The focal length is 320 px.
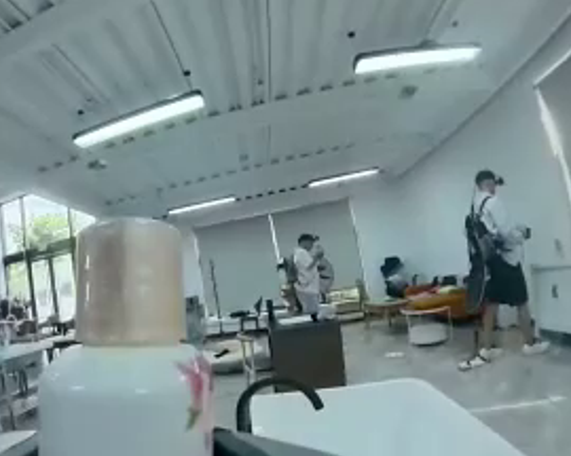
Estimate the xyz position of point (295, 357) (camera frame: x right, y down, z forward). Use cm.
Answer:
(9.6, 80.8, 201.3)

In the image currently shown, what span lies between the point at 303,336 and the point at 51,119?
103.83 inches

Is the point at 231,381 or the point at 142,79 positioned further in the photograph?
the point at 231,381

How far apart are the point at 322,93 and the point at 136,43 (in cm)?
194.2

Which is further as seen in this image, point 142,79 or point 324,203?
point 324,203

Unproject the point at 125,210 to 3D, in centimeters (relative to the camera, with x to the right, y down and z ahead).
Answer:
(-221.7, -30.1, 416.7)

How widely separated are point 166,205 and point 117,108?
2.123 meters

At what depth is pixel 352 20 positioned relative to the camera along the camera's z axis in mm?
2406

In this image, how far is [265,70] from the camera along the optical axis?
2721 mm

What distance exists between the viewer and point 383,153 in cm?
509.2

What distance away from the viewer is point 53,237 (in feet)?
12.386

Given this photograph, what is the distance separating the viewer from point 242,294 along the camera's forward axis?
4.957 meters

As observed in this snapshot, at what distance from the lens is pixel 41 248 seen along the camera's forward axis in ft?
12.240

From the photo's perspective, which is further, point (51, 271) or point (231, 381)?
point (51, 271)

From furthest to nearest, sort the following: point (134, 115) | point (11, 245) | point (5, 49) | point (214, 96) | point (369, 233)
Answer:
point (369, 233)
point (11, 245)
point (214, 96)
point (134, 115)
point (5, 49)

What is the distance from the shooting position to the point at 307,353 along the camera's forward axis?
2.026 meters

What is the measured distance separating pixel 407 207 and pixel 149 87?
14.557ft

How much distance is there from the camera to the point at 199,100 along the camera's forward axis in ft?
7.548

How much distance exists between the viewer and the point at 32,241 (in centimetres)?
371.3

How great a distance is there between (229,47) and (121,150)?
5.297 ft

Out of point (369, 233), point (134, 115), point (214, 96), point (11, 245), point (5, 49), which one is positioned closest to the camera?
point (5, 49)

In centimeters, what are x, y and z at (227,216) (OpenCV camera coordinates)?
(-88.1, -18.8, 502.3)

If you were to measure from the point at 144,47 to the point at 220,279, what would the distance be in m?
3.672
